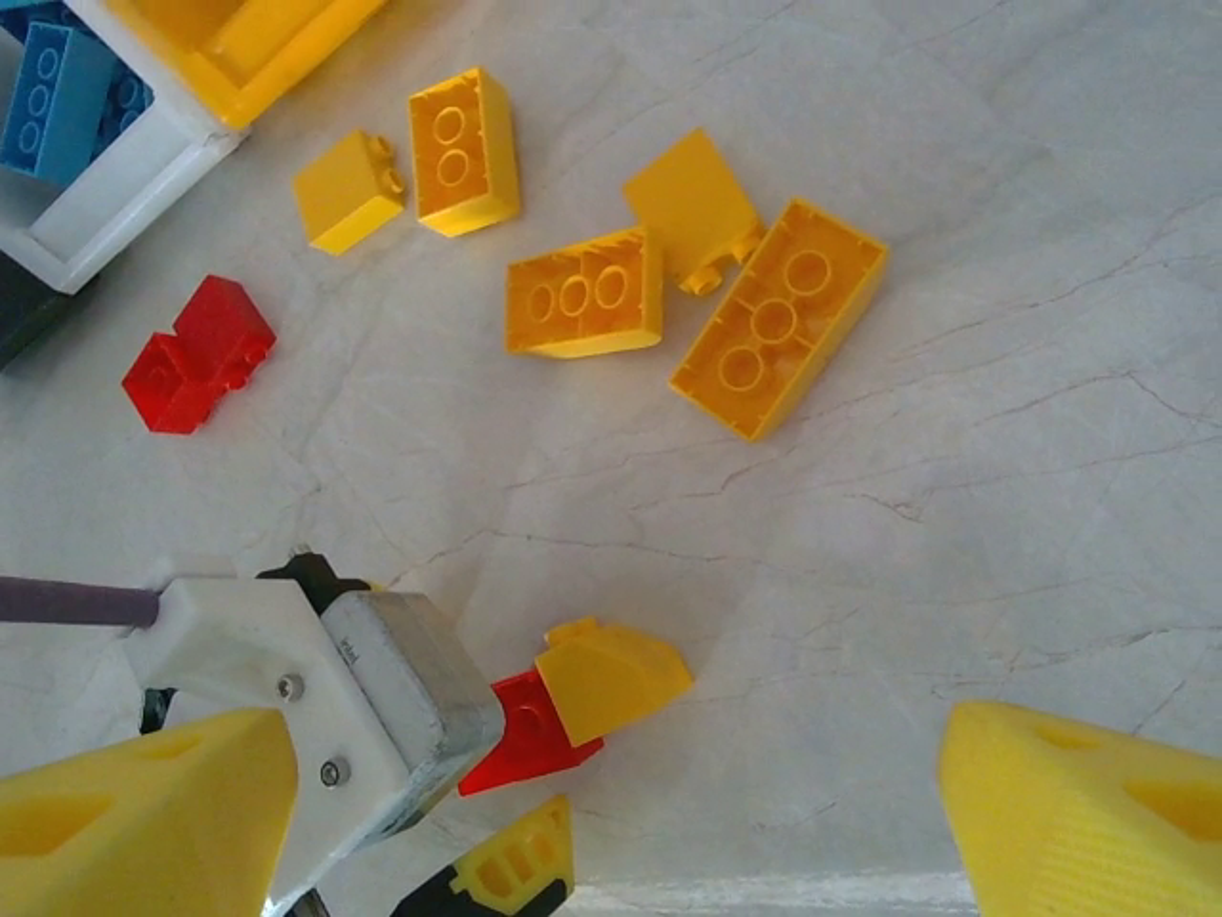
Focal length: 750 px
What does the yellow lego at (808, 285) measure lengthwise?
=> 6.5 cm
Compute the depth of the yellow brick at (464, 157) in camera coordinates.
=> 25.9 cm
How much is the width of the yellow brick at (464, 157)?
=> 3.5 cm
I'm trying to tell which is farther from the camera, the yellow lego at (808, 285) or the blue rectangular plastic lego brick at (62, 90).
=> the blue rectangular plastic lego brick
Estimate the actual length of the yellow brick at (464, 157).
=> 5.2 cm
